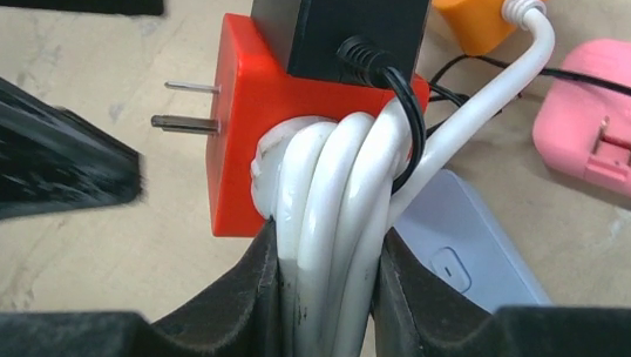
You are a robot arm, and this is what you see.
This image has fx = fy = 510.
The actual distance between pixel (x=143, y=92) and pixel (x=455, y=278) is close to 269 mm.
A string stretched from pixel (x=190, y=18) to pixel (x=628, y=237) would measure 308 mm.
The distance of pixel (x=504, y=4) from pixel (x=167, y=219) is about 230 mm.
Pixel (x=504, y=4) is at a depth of 190 mm.
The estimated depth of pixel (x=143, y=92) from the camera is 370 mm.
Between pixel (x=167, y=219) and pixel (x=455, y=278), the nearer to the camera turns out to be pixel (x=455, y=278).
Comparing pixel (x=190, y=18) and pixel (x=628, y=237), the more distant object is pixel (x=190, y=18).
